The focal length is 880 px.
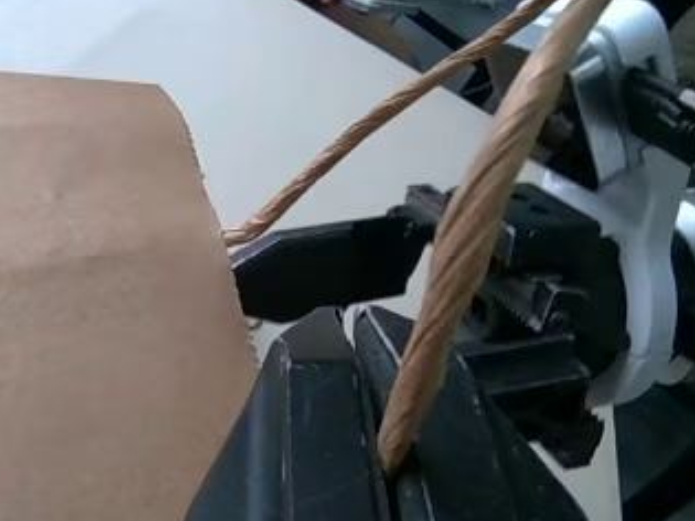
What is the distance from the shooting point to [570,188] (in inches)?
9.62

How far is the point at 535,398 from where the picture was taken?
210 mm

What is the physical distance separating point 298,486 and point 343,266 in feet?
0.612

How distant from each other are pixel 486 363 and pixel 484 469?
0.461 feet

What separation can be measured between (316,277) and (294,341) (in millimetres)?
163

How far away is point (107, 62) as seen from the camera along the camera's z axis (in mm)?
439

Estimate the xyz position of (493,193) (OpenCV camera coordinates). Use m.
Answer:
(0.011, -0.005, 0.071)

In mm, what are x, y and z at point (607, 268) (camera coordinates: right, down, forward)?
(66, 2, 229)

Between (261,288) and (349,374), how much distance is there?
0.161 metres

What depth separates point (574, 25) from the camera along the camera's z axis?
72mm

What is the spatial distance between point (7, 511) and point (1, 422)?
1.4 centimetres

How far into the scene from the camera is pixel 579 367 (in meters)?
0.215

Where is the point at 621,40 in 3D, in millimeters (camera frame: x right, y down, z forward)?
(65, -53, 216)

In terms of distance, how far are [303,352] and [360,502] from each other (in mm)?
19

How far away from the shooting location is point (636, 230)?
0.232 meters

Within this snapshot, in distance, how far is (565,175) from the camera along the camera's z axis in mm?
247

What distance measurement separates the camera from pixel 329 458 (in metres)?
0.066

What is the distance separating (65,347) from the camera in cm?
13.9
